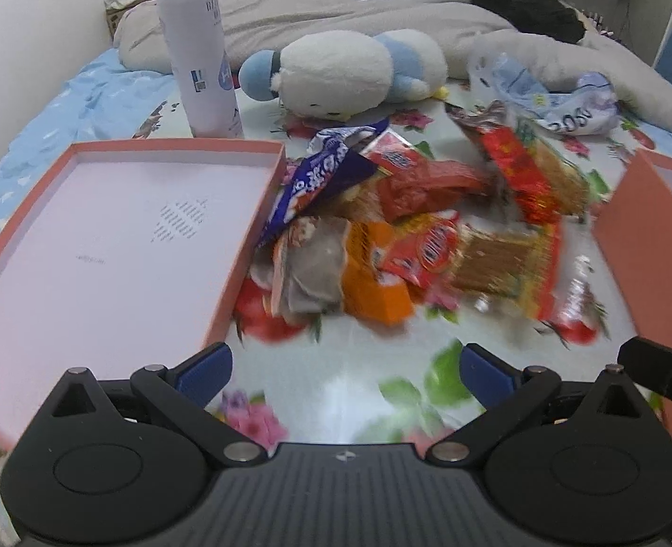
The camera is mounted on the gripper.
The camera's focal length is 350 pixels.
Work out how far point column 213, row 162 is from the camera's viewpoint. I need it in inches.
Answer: 14.1
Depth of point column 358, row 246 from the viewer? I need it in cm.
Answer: 25.5
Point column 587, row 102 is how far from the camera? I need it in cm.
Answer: 38.4
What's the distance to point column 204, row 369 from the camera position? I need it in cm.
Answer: 11.6
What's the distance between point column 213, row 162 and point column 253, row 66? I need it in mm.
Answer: 124
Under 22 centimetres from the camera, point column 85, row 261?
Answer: No.
